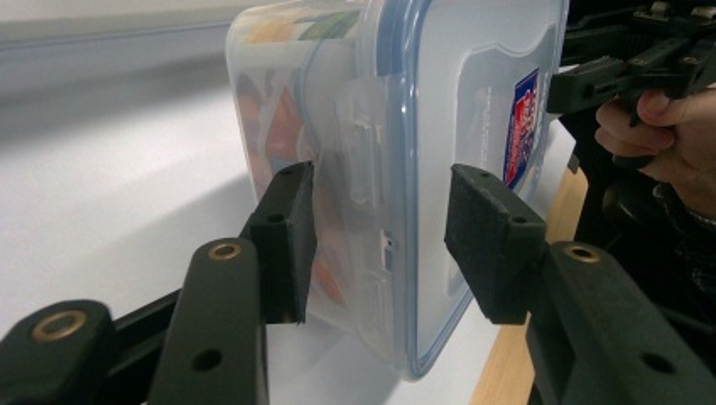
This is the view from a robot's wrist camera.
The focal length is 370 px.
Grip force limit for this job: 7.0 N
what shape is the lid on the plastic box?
It's a rectangle with rounded corners.
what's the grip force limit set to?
The grip force limit is 7.0 N.
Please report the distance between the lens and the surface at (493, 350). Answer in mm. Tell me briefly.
That's 233 millimetres.
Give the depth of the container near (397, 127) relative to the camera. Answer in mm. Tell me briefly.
Close to 97 millimetres.
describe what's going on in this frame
A clear plastic container with a blue-edged lid is between the two black jaws of a gripper, tilted over a white surface. Some colorful items show through its side. At the right, a person's hand is on another black gripper-like mechanism.
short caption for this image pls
Gripper jaws around a clear lidded container
